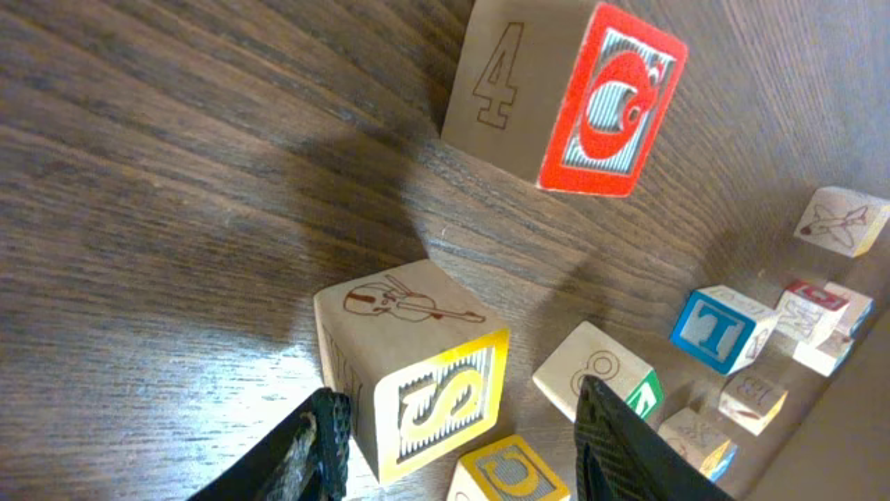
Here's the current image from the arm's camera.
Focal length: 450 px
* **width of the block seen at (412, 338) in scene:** 1.3 inches.
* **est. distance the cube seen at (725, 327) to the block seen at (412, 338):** 7.2 inches.
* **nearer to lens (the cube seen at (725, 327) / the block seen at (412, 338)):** The block.
